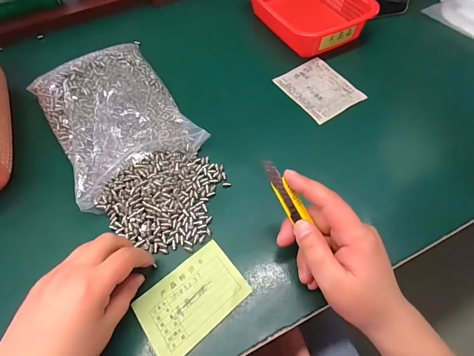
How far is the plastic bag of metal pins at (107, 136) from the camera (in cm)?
38.8
